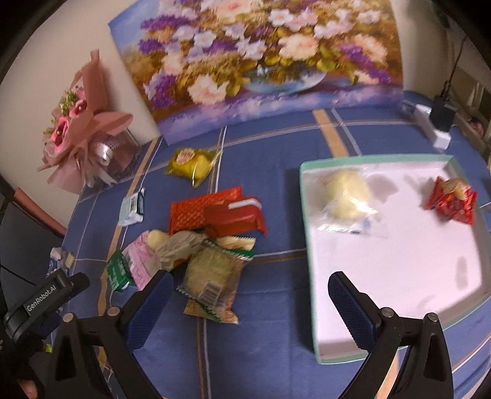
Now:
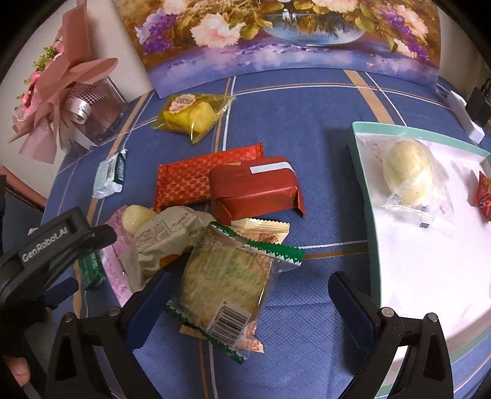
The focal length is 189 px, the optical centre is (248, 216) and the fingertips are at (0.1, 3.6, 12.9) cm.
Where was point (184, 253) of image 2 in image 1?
[189, 258]
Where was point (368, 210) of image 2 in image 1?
[306, 227]
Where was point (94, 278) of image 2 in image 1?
[122, 282]
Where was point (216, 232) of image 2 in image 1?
[207, 244]
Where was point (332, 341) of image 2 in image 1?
[289, 319]
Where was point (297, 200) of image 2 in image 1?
[257, 224]
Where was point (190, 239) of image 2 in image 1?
[192, 249]
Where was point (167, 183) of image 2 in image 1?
[177, 215]
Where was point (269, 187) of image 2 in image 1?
[240, 216]
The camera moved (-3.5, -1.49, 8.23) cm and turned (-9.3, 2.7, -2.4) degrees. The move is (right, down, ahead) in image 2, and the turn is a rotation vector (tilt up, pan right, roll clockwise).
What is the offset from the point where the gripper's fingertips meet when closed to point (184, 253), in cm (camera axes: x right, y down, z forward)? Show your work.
Same point in image 1: (189, 258)
Lens distortion: small
With the camera's turn undone = (189, 258) rotated by (9.3, -2.7, 2.4) degrees = (179, 224)
Disparity in y = 224 - 253 = -29 px
Pixels from centre = 224 - 216 = 8 px
Depth = (focal length * move down - pixels from centre * move ahead) / disparity = (189 * (-1.49) - 8 * 8.23) / (-29) = (-281.61 - 65.84) / (-29) = -347.45 / (-29) = 12.0 cm
Right of the camera ~ -4.3 cm
Down from the camera ~ 2.5 cm
From the fingertips = (right, down, depth) - fingertips = (-4.3, 2.5, 12.0) - (0.1, 3.6, 12.9) = (-4.4, -1.1, -0.9) cm
Between the fingers? maybe
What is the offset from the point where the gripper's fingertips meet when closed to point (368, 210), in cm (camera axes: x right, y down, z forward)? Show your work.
Same point in image 1: (306, 227)
Lens distortion: too large to triangulate
Depth by eye ~ 12.2 cm
Right of the camera ~ 9.1 cm
Down from the camera ~ -0.4 cm
From the fingertips = (right, down, depth) - fingertips = (9.1, -0.4, 12.2) - (0.1, 3.6, 12.9) = (9.0, -4.0, -0.7) cm
Between the fingers? no
